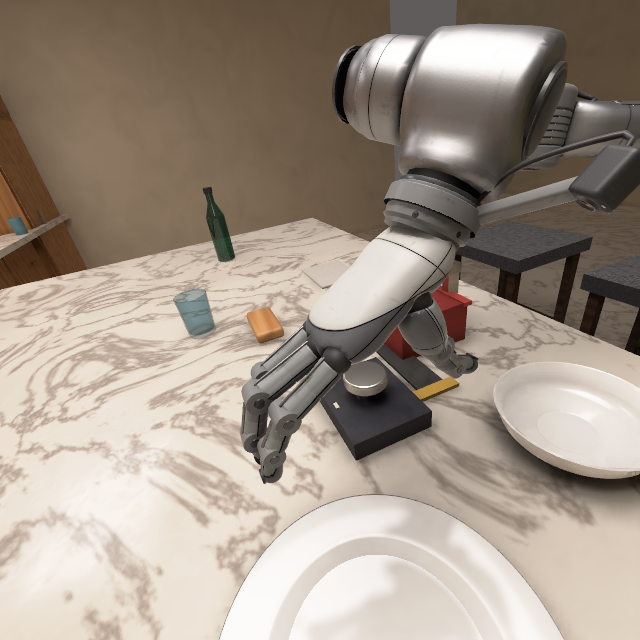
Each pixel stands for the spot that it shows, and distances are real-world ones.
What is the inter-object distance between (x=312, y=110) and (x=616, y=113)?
4.092 meters

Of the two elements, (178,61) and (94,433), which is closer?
(94,433)

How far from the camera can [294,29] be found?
3.494 m

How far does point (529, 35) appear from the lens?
6.90 inches

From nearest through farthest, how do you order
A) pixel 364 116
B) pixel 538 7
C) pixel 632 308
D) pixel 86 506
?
pixel 364 116
pixel 86 506
pixel 632 308
pixel 538 7

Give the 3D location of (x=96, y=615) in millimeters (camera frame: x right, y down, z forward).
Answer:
(-220, 291, 332)

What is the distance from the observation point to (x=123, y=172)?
3.446m

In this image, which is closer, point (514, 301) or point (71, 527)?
point (71, 527)

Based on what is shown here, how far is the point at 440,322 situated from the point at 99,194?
4.184 meters

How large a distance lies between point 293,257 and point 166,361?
0.646 meters

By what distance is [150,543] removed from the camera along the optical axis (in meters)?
0.387

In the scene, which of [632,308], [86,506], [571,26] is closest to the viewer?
[86,506]

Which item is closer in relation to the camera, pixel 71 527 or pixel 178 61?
pixel 71 527

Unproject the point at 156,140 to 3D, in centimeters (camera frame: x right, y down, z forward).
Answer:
(-166.8, -183.1, 344.1)

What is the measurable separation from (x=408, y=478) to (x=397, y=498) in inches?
1.68

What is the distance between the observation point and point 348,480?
0.422 m

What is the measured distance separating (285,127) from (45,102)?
88.03 inches

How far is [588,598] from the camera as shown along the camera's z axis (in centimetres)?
29.2

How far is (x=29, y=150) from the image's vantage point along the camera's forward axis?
3.118 meters

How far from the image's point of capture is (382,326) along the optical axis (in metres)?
0.202

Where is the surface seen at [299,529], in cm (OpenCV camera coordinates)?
(-2.2, 22.5, 36.2)

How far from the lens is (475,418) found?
478 millimetres

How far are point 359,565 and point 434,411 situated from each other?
0.779 feet
